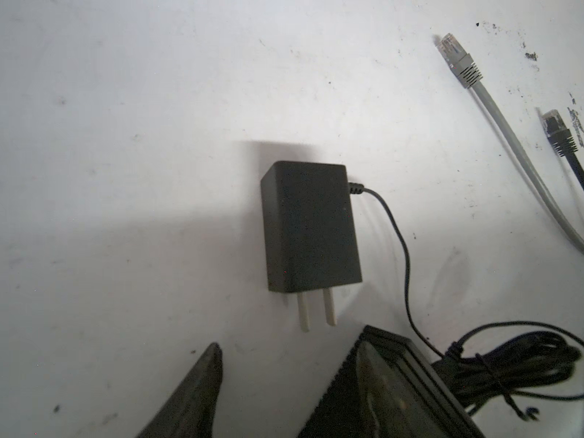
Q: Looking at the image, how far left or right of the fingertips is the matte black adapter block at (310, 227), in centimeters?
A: right: 1.0 centimeters
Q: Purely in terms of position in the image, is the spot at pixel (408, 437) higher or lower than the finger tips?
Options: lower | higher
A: lower
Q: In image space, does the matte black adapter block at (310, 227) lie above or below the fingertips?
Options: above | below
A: above
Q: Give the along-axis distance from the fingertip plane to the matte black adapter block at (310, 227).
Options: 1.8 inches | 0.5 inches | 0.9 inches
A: 0.9 inches
